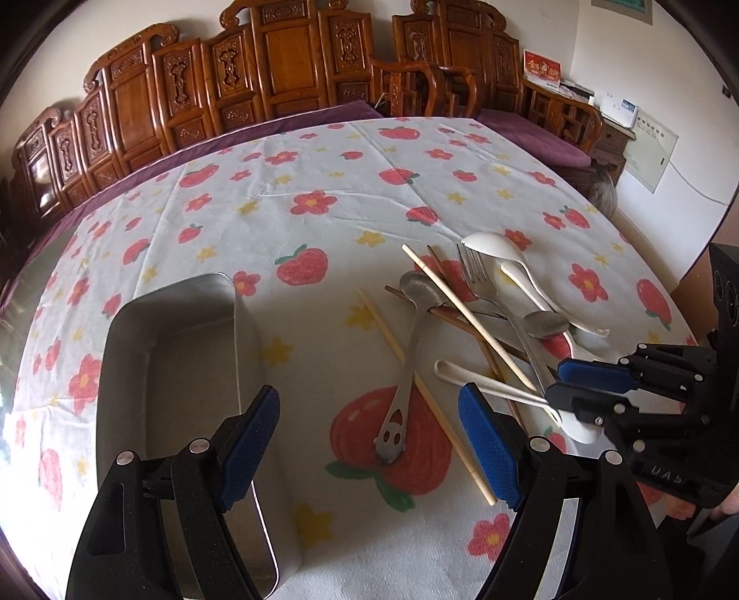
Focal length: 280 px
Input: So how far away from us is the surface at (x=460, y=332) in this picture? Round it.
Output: I'd say 8 in.
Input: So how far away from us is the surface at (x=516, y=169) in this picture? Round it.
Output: I'd say 16 in.
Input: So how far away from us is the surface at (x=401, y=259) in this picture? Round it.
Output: I'd say 10 in.
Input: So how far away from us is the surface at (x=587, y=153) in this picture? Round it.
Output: I'd say 32 in.
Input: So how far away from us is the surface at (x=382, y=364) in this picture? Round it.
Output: I'd say 8 in.
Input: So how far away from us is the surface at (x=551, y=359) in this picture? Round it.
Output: I'd say 8 in.
